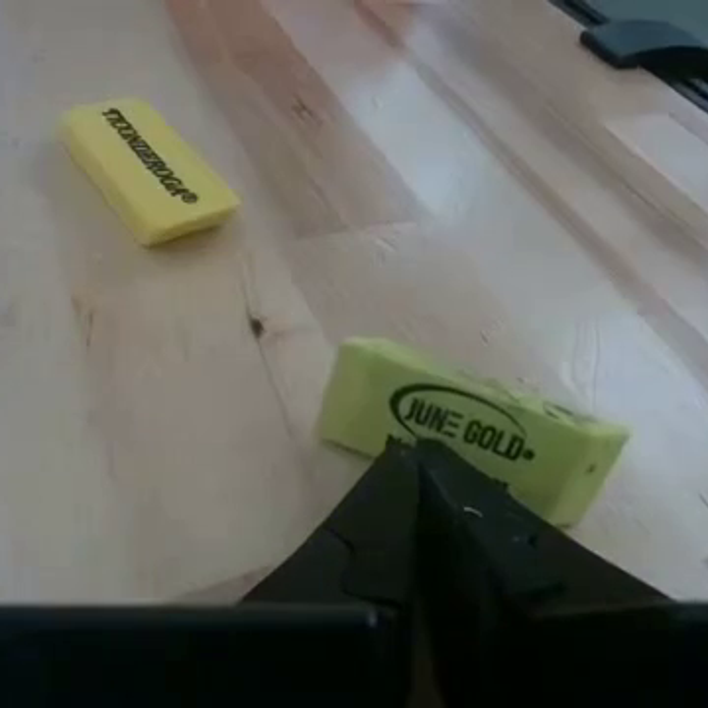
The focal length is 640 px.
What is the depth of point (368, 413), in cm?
10.4
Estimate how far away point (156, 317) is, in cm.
11.5
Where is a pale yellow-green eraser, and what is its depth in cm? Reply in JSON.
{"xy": [474, 427], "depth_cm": 10.1}
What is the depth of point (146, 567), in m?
0.087
